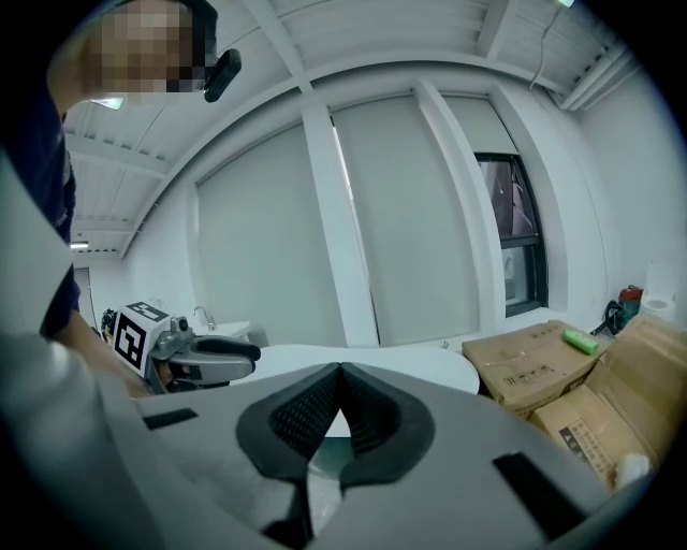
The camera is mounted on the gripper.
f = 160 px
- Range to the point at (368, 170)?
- About 1066 mm from the camera.
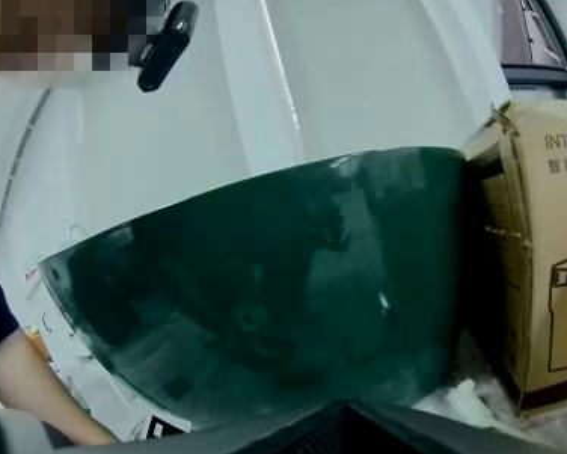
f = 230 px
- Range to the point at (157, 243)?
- About 336 mm from the camera.
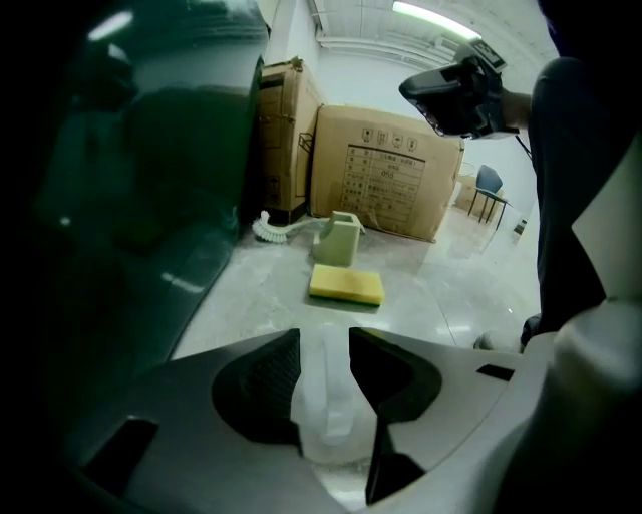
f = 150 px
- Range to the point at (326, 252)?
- About 383 mm from the camera.
